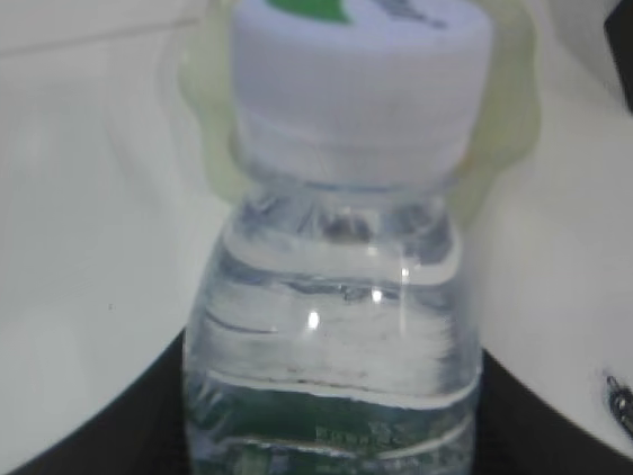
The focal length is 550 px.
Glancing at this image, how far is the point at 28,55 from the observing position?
0.401 metres

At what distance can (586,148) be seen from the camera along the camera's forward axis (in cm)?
37.4

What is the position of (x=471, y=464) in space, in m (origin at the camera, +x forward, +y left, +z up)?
(0.094, -0.025, -0.037)

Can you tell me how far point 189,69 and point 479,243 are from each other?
0.705 ft

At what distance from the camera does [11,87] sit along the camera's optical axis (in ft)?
1.301

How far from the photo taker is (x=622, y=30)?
0.369 meters

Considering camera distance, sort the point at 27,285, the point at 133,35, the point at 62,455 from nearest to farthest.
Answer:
the point at 62,455, the point at 27,285, the point at 133,35

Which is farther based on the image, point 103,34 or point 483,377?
point 103,34

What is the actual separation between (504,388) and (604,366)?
0.297 m

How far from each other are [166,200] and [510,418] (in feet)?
1.069

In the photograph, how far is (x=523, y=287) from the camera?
0.356 m

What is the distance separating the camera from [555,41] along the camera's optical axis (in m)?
0.391

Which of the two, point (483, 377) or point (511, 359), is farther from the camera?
point (511, 359)

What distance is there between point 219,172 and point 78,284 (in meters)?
0.126

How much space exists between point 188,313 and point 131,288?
0.042 meters

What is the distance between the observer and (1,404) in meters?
0.351

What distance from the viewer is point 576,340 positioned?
1.143 feet

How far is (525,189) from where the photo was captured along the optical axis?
37.0cm

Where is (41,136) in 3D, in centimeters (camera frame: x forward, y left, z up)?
(38.8, 19.3, 7.1)

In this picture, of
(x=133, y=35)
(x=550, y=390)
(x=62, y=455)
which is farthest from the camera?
(x=133, y=35)

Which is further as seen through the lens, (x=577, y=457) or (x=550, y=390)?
(x=550, y=390)

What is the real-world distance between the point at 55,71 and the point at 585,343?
0.402 metres

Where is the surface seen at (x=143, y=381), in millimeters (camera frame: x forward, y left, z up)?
(90, 28, -23)
